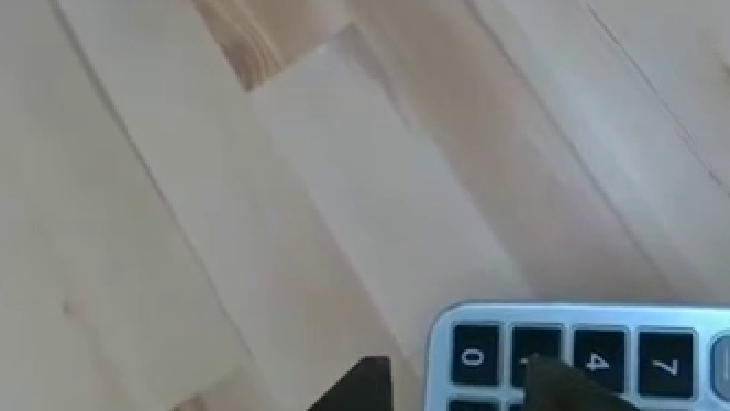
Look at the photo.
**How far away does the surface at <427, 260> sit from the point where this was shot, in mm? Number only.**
226

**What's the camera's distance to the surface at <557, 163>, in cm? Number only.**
22.4

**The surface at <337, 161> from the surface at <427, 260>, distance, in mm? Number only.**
45

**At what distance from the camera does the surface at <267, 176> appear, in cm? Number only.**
24.5

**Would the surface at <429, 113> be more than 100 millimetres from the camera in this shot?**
Yes.

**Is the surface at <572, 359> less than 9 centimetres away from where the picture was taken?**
No.

